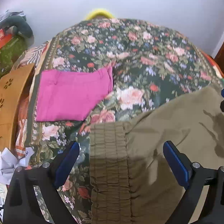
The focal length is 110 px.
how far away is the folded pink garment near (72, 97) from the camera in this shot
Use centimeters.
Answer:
roughly 30cm
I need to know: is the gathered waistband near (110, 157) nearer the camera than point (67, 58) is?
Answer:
yes
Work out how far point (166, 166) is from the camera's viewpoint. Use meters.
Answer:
roughly 0.12m
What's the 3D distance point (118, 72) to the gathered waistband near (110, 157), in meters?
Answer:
roughly 0.25m
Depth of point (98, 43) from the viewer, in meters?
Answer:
roughly 0.41m
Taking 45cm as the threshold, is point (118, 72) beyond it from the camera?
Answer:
no
